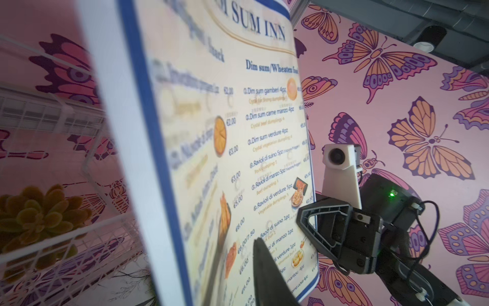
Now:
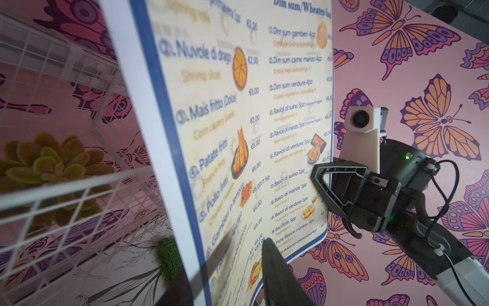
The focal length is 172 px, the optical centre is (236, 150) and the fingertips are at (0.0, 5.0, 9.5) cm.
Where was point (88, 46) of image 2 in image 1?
[82, 100]
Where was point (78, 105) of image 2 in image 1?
[72, 147]
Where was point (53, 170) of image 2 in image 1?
[33, 220]
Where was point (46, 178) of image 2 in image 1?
[26, 227]
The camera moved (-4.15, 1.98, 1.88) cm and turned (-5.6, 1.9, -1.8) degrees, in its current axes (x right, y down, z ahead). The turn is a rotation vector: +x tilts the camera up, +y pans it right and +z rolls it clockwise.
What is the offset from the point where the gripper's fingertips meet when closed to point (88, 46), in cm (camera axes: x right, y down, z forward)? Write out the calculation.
Same point in image 1: (82, 100)
Lens distortion: small, but non-square pixels can throw off triangulation
Depth ~ 19.6 cm
Right of the camera ~ -16.9 cm
Down from the camera ~ -11.1 cm
From the fingertips = (right, down, depth) - fingertips = (-16.9, -11.1, 19.6) - (0.0, 5.0, 9.5) = (-16.9, -16.1, 10.1) cm
Between the fingers? no
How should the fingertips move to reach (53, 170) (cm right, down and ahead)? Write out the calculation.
Same point in image 1: (33, 220)
Lens distortion: small
Without the rotation = (33, 220) rotated by (5.6, -1.9, 1.8) degrees = (24, 197)
Shift in x = 24 - 53 = -29 px
Pixels from centre = 24 - 236 = -212 px
Depth = (focal length * move right - pixels from centre * move ahead) / shift = (172 * (-4.15) - (-212) * 1.88) / (-29) = (-713.8 - (-398.56)) / (-29) = -315.24 / (-29) = 10.9 cm
Right of the camera = (x - centre x) * depth / focal length = (53 - 236) * 10.9 / 172 = -11.6 cm
Down from the camera = (y - centre y) * depth / focal length = (170 - 150) * 10.9 / 172 = 1.3 cm
From the fingertips = (right, down, depth) - fingertips = (-11.6, 1.3, 10.9) - (0.0, 5.0, 9.5) = (-11.6, -3.7, 1.4) cm
Between the fingers? no
